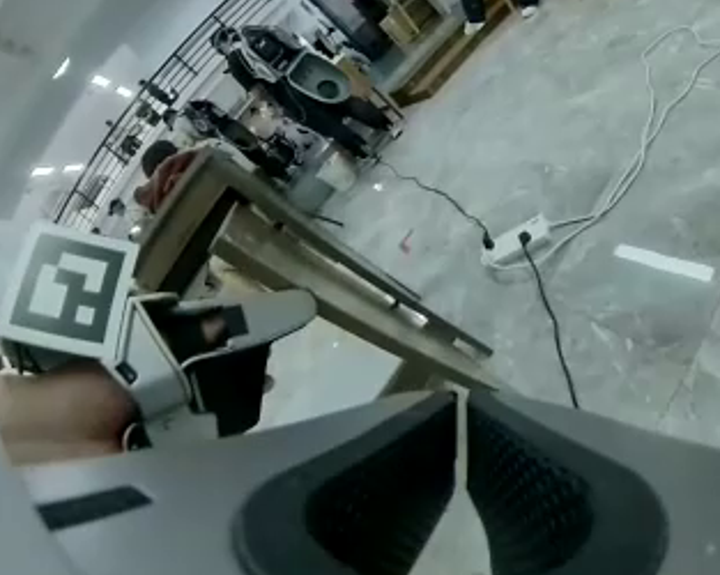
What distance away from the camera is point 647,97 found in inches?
28.82

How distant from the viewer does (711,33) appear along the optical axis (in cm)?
56.6

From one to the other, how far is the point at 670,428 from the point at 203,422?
2.136 ft

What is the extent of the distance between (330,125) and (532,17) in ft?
5.817

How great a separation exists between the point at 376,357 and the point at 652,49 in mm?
1445

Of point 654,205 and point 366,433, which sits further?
point 654,205

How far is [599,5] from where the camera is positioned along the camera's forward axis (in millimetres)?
1228

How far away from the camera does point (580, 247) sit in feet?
2.447

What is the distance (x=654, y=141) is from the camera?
66.0cm

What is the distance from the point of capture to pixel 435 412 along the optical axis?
10.2 centimetres

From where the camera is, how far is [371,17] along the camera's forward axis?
15.733 ft

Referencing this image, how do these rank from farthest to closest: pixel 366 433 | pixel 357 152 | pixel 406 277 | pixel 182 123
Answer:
pixel 182 123 → pixel 357 152 → pixel 406 277 → pixel 366 433

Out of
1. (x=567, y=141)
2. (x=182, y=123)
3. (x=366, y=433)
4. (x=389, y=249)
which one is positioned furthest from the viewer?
(x=182, y=123)

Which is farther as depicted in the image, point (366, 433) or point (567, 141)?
point (567, 141)

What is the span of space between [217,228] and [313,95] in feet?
6.335

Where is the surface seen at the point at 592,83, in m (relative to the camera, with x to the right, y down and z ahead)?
(0.867, -0.784, 0.990)

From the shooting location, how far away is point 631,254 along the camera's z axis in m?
0.616

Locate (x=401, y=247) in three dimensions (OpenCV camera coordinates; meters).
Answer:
(0.179, -0.177, 1.547)

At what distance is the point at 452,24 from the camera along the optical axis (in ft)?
9.015

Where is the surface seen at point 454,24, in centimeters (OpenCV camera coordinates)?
(78.1, -255.3, 271.0)

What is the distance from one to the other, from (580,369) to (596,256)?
28.2cm

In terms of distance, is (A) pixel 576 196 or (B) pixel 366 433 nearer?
(B) pixel 366 433

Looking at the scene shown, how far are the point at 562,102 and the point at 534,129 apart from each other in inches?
6.70
